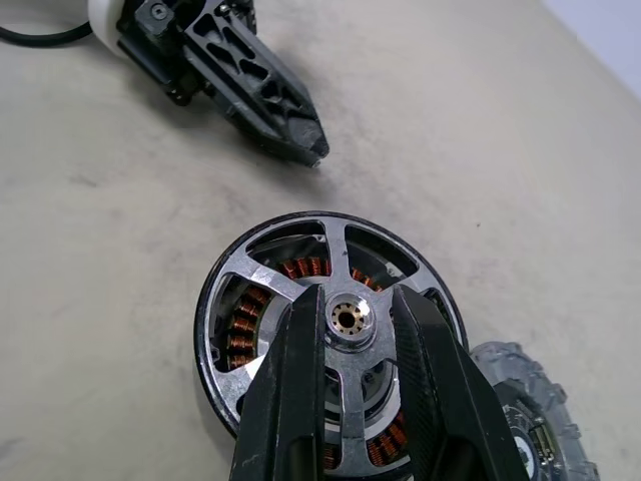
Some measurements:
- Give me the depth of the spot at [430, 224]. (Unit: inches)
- 9.1 inches
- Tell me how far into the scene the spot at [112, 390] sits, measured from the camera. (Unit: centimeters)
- 11.9 centimeters
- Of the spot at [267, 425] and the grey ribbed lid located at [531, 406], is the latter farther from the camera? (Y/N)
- Y
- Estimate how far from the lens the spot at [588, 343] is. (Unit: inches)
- 8.8 inches
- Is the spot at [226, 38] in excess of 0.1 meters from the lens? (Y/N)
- Y
